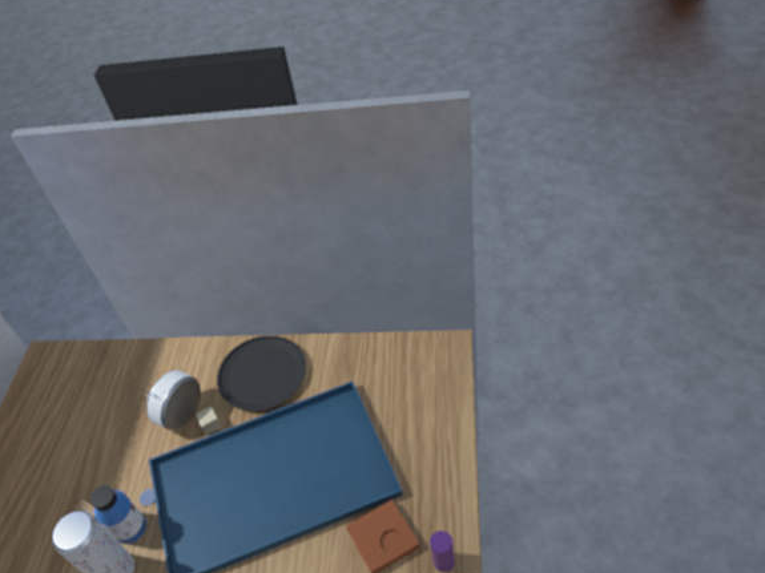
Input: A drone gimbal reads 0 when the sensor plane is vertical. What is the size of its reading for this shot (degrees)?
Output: about 47°
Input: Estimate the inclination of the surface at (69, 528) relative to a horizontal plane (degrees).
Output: about 0°
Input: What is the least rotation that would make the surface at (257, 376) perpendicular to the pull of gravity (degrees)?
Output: about 0°
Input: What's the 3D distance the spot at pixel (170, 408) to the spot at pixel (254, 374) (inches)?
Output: about 6 in
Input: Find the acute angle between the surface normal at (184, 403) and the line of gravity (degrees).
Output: about 90°
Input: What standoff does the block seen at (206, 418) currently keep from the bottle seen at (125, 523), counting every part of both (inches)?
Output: about 6 in
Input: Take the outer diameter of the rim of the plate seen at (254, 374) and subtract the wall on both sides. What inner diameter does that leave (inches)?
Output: about 5 in
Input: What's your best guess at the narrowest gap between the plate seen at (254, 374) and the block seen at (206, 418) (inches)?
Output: about 1 in
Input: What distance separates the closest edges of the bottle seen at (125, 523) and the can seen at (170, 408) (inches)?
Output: about 4 in
